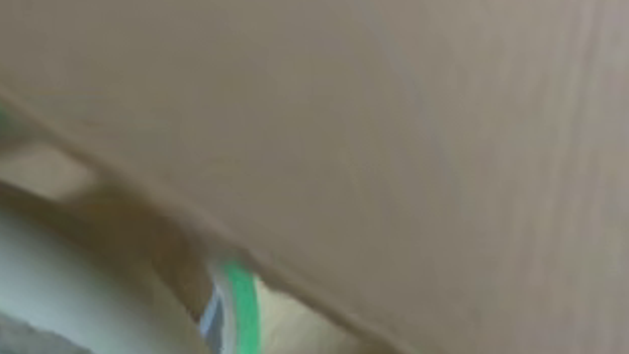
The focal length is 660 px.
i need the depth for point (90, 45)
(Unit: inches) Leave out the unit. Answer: 3
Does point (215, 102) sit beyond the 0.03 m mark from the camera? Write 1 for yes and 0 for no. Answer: 1
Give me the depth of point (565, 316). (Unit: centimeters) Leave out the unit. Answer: 9
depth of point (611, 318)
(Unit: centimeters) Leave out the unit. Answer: 9
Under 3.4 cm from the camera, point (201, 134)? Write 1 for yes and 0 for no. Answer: 0
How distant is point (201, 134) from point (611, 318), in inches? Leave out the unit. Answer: 2
